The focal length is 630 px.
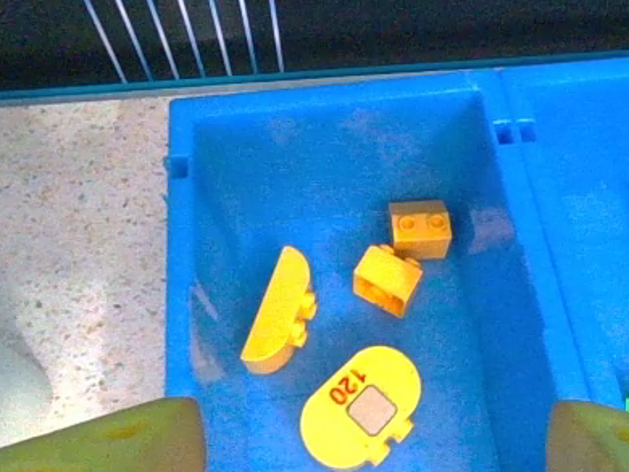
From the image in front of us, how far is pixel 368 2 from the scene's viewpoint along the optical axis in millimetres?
392

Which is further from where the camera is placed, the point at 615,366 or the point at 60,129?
the point at 60,129

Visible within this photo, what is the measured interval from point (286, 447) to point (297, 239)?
11.4 cm

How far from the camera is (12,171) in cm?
41.0

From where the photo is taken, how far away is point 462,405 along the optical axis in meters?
0.329

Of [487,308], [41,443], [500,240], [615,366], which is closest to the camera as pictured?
[41,443]

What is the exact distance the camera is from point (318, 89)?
0.939 feet

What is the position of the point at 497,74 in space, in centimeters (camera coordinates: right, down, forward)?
(8.5, -7.5, 28.4)

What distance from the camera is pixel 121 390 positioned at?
1.137 feet

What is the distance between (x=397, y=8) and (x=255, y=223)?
168 millimetres

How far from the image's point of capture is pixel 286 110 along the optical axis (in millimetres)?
283

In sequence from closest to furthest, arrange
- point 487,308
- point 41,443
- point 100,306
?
point 41,443
point 487,308
point 100,306

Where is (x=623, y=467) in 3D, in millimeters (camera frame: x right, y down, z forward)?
(34, 26, 68)

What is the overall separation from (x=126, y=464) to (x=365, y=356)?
24.4cm

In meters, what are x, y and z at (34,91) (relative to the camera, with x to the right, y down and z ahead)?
(-0.190, -0.100, 0.438)

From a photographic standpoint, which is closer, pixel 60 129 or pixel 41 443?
pixel 41 443

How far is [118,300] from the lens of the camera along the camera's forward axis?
0.368m

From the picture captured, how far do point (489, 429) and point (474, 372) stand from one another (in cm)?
2.9

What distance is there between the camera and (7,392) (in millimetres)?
301

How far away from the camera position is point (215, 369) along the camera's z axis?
0.273m

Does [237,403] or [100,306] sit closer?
[237,403]

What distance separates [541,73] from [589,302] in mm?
112

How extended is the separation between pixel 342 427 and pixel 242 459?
0.053 meters
